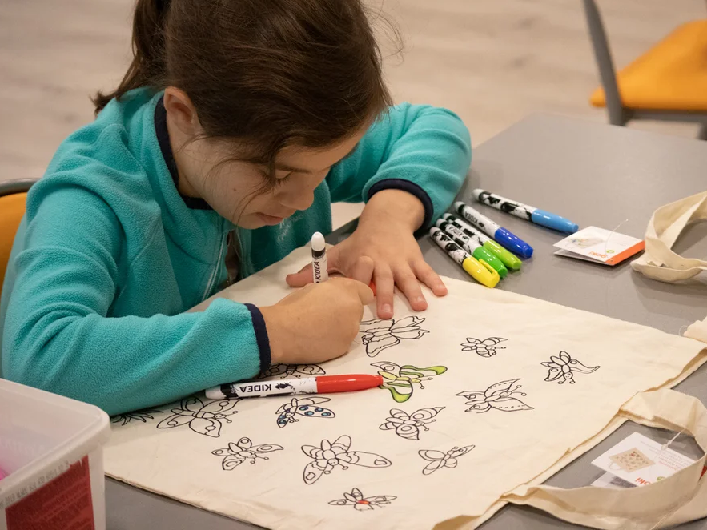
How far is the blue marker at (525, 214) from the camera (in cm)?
195.3
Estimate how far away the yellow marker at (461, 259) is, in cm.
186.5
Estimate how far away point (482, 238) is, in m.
1.882
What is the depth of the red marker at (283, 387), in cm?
168.9
